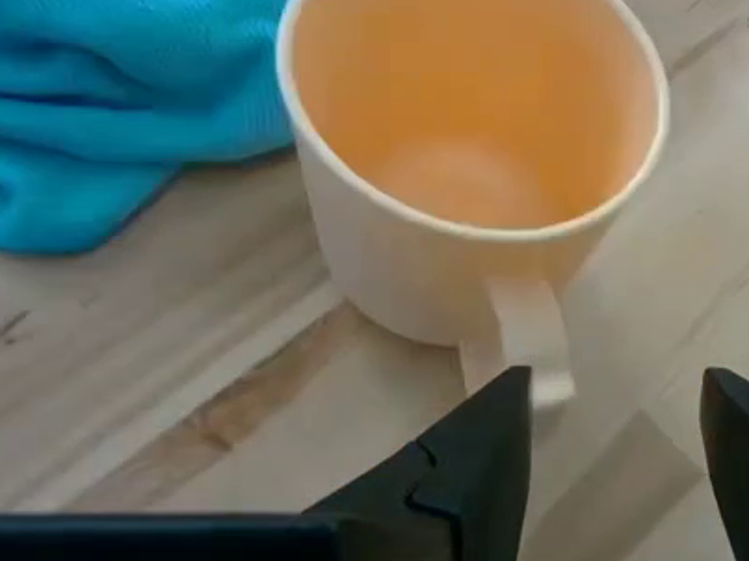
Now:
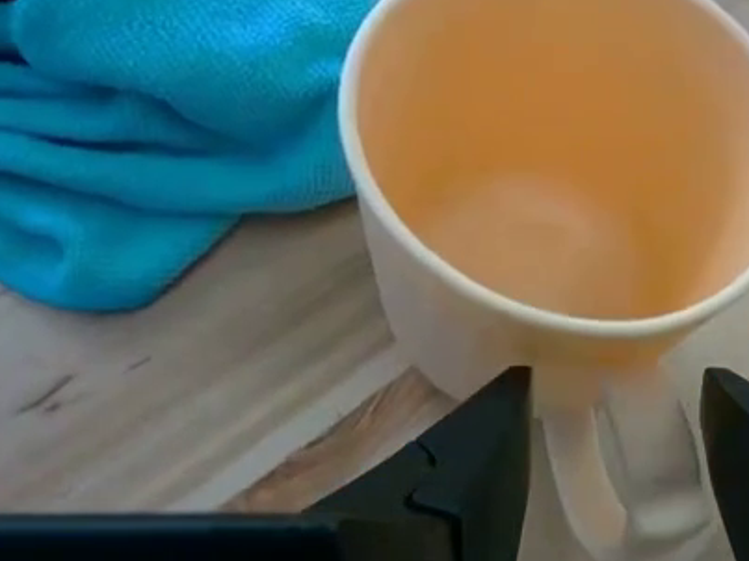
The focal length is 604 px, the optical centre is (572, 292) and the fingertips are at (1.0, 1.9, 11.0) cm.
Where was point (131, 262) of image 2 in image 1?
[76, 208]
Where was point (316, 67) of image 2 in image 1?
[247, 26]
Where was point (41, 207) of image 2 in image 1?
out of view
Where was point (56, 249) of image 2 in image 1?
[3, 197]
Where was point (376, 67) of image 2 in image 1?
[305, 37]
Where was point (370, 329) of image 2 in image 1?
[308, 265]
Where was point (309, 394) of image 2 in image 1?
[253, 324]
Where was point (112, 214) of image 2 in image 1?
[56, 163]
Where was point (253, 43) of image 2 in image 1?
[186, 3]
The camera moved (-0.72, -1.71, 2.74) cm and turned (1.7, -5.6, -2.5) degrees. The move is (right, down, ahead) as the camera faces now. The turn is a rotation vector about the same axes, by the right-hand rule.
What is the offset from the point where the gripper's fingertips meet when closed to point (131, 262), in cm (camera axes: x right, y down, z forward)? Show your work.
Same point in image 1: (76, 208)
Lens distortion: small
Corrected for the turn = (76, 208) rotated by (-1.7, 5.6, 2.5) degrees = (173, 213)
Parallax in y = 213 − 262 = -49 px
Pixels from centre = 213 − 292 = -79 px
Depth = (focal length × move down − pixels from centre × move ahead) ÷ parallax = (604 × (-1.71) − (-79) × 2.74) ÷ (-49) = (-1032.84 − (-216.46)) ÷ (-49) = -816.38 ÷ (-49) = 16.7 cm
Right of the camera ≈ -12.4 cm
Down from the camera ≈ -0.8 cm
Offset = (right, down, depth) − fingertips = (-12.4, -0.8, 16.7) − (1.0, 1.9, 11.0) = (-13.4, -2.7, 5.7) cm
Between the fingers? no
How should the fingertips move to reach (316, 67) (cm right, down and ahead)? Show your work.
Same point in image 1: (247, 26)
Lens distortion: small, but the parallax is too slight for a reliable depth
Estimated depth ≈ 15.8 cm
Right of the camera = (x − centre x) × depth ÷ focal length = (316 − 572) × 15.8 ÷ 604 = -6.7 cm
Down from the camera = (y − centre y) × depth ÷ focal length = (67 − 292) × 15.8 ÷ 604 = -5.9 cm
Offset = (right, down, depth) − fingertips = (-6.7, -5.9, 15.8) − (1.0, 1.9, 11.0) = (-7.7, -7.8, 4.8) cm
Between the fingers? no
